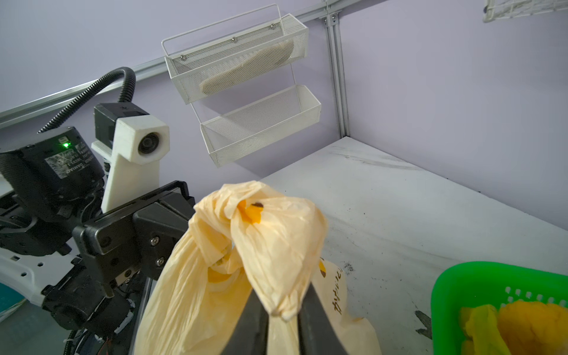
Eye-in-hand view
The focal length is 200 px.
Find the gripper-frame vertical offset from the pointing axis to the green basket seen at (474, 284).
11.4 centimetres down

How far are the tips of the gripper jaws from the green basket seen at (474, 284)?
25.5 centimetres

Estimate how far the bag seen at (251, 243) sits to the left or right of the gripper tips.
1.1 centimetres to the left

